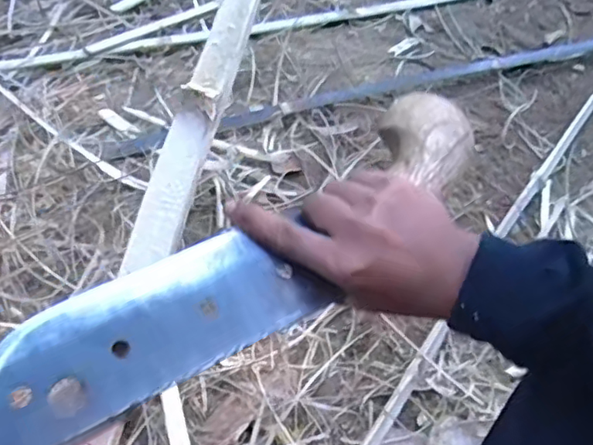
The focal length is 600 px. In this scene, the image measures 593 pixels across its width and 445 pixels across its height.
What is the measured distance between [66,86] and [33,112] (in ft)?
0.362

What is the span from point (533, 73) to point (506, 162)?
1.232 feet

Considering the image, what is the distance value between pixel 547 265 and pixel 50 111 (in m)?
1.102

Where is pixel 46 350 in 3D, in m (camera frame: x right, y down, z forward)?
(-0.131, 0.067, 0.312)

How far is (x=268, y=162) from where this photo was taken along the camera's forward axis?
45.96 inches

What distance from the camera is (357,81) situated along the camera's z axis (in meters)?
1.414

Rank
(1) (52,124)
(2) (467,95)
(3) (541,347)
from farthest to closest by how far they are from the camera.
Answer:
(2) (467,95)
(1) (52,124)
(3) (541,347)

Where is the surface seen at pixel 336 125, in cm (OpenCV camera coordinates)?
(8.4, -20.1, 125.9)

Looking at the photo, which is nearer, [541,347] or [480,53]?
[541,347]

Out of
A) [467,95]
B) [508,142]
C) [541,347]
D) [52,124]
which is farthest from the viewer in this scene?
[467,95]

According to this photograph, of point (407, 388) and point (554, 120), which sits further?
point (554, 120)

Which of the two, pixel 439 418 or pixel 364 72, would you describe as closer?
pixel 439 418

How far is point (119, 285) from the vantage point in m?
0.342

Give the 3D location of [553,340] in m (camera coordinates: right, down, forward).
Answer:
(0.147, 0.067, 0.339)

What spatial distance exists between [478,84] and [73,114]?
0.933 meters

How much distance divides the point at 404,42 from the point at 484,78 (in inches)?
8.79

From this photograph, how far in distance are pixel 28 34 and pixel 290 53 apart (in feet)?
2.033

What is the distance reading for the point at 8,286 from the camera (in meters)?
0.949

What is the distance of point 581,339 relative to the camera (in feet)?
1.085

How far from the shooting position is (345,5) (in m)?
1.664

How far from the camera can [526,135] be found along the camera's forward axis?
133.9 cm

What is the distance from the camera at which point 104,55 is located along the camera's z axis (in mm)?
1364

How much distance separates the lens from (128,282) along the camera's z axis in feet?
1.130
